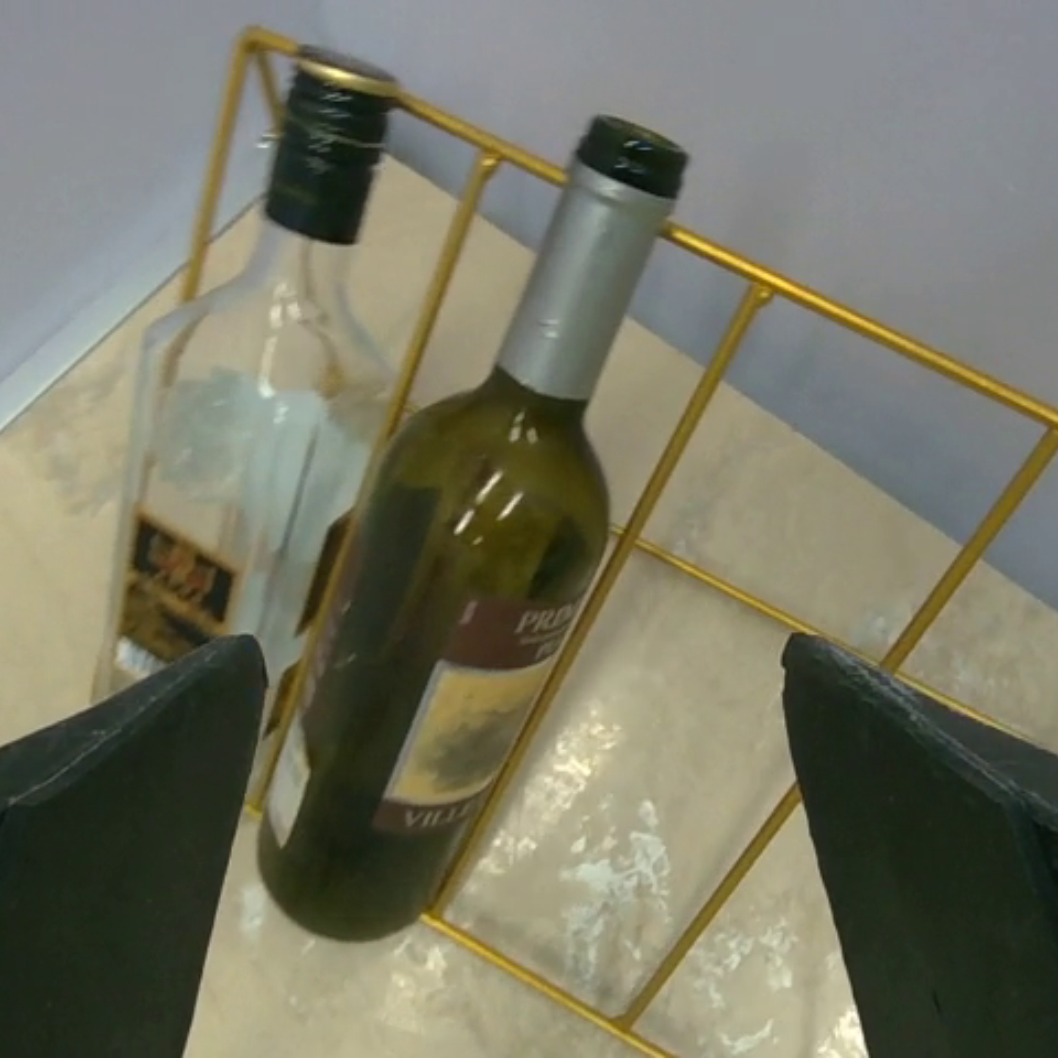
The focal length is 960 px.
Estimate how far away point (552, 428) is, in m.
0.27
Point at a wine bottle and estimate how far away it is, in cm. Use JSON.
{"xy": [479, 523], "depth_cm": 26.5}
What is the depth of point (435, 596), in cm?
27.0
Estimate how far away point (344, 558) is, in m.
0.29
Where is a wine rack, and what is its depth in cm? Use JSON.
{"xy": [265, 45], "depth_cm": 27.5}
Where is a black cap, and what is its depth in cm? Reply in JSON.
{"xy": [622, 148], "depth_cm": 22.9}
